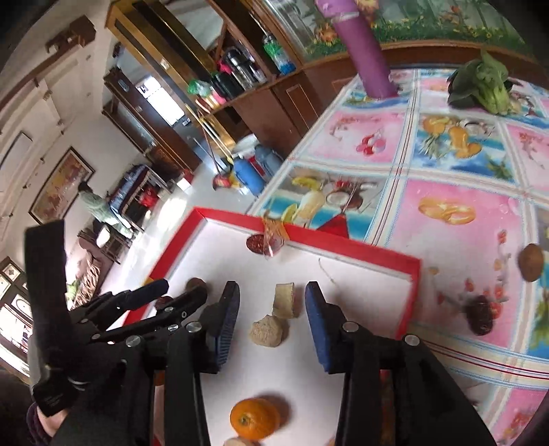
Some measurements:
The surface at x=112, y=226 lies at roughly 2.85 metres from the camera.
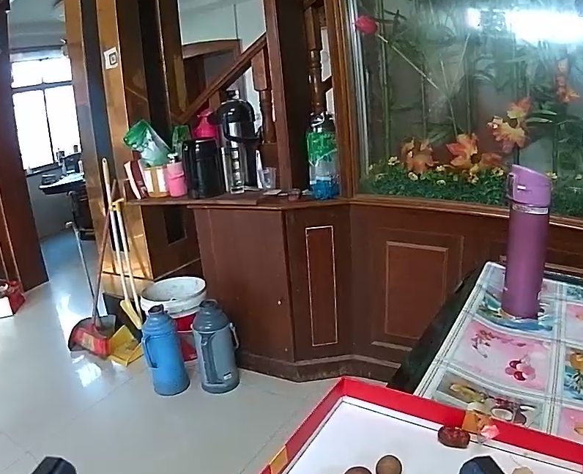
The surface at x=247, y=291 lies at roughly 1.75 metres from the camera.
